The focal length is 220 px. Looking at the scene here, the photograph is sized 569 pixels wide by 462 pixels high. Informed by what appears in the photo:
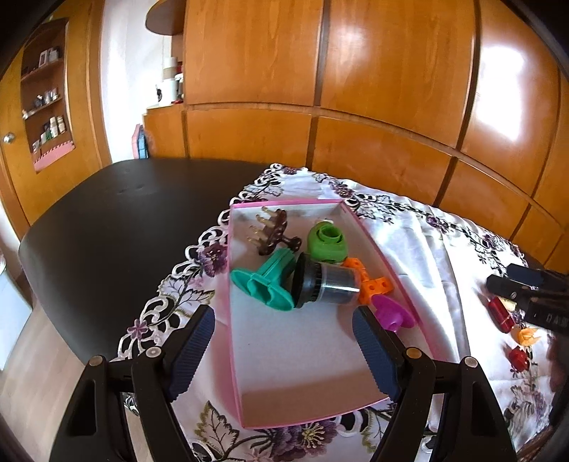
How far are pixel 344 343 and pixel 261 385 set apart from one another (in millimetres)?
93

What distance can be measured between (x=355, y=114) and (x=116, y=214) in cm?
59.5

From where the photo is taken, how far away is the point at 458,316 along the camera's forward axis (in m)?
0.231

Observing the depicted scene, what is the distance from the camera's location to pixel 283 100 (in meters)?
0.455

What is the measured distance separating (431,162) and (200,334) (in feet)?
2.021

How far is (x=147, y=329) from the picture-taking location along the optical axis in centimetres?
19.9

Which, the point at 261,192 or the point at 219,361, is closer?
the point at 219,361

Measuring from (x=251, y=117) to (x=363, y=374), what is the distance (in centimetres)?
59.4

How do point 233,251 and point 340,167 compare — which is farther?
point 340,167

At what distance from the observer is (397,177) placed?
1.660 feet

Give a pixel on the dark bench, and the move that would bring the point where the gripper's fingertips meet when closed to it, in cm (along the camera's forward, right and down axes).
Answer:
(106, 220), offset (22.1, -37.5, -9.5)

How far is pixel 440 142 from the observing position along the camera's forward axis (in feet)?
1.322

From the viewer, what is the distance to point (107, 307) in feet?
0.696

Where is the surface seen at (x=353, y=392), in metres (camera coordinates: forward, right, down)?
(0.165, 0.066, 0.135)

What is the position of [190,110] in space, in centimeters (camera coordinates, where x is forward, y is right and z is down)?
(52.0, -28.0, -41.6)

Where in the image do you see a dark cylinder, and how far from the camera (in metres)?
[326, 282], 0.211 metres

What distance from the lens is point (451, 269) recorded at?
304 mm

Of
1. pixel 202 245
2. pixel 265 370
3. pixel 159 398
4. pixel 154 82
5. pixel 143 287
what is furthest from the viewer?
pixel 154 82

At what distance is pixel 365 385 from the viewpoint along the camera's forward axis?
0.170 meters
